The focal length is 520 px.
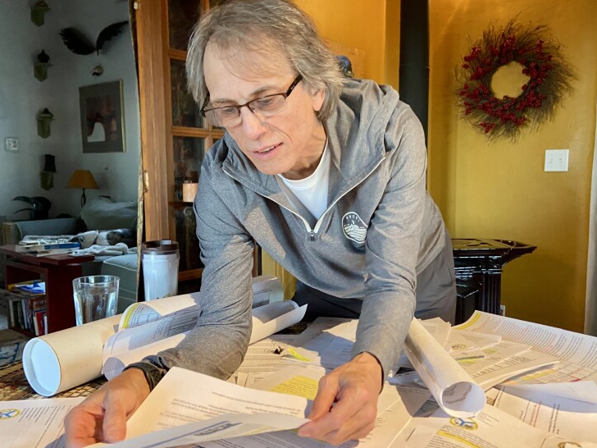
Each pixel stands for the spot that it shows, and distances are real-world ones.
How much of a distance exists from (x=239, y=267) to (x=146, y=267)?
2.82ft

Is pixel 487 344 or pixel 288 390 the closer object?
pixel 288 390

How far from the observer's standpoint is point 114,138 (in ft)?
19.8

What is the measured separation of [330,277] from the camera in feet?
3.32

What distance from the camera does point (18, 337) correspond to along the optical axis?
347 cm

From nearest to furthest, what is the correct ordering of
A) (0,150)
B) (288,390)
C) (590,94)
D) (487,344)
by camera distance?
(288,390) < (487,344) < (590,94) < (0,150)

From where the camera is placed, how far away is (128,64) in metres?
5.81

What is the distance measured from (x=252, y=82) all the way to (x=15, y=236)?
5250mm

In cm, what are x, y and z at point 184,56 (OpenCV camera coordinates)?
(-55, -82, 255)

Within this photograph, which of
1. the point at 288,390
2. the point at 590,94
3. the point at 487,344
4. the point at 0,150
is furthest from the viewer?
the point at 0,150

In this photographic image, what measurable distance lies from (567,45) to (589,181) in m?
0.69

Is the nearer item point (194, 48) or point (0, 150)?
point (194, 48)

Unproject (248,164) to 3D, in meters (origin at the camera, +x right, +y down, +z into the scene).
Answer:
(-0.09, -0.11, 0.95)

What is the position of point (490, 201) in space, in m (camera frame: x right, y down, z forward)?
(1.10, -0.13, 2.92)

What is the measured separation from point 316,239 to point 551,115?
220cm

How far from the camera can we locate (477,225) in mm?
2990

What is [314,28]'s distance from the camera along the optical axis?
89cm

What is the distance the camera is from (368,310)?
79cm

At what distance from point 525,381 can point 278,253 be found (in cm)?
49

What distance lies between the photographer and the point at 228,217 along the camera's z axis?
3.15ft

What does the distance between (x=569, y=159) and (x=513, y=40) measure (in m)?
0.69

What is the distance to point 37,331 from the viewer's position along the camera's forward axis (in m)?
3.49

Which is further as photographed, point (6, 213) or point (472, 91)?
point (6, 213)
